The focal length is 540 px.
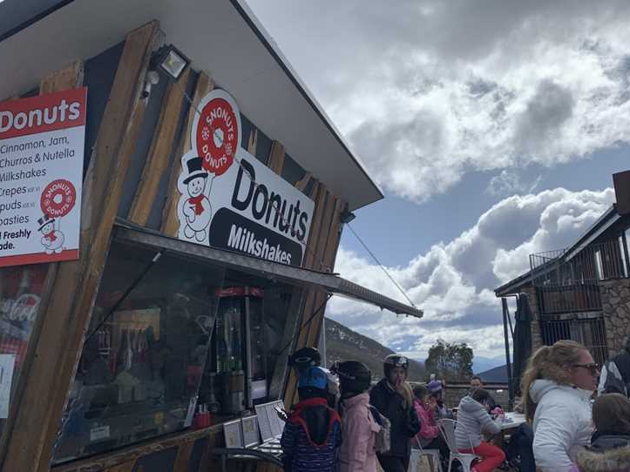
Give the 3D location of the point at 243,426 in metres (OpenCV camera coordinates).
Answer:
(-0.81, 2.17, 6.10)

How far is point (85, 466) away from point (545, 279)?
17792 mm

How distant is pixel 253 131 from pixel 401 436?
12.4 feet

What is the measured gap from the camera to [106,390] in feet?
15.5

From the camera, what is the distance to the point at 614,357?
12.7 ft

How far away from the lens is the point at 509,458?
7.10 metres

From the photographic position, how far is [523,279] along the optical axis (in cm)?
2041

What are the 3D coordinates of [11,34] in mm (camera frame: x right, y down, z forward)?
(-2262, -1504, 3991)

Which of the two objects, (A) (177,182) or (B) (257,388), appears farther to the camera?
(B) (257,388)

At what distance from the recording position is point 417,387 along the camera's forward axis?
7.98m

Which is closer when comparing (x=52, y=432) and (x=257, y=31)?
(x=52, y=432)

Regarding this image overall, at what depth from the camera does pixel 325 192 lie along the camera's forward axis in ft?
28.6

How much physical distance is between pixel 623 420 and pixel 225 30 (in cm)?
428

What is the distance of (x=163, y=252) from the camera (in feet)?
14.4

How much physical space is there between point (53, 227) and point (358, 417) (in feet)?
9.44

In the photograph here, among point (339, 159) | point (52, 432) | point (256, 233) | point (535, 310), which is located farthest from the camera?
point (535, 310)

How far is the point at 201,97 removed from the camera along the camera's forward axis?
17.3 ft

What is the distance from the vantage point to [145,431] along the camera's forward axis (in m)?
5.06

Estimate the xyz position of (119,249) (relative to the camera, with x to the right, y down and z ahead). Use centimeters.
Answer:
(-166, 11, 456)

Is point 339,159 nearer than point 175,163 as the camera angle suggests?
No

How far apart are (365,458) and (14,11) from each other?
4.46 m

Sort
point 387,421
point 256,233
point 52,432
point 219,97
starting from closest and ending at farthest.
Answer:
point 52,432, point 387,421, point 219,97, point 256,233

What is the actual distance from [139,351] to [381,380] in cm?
240
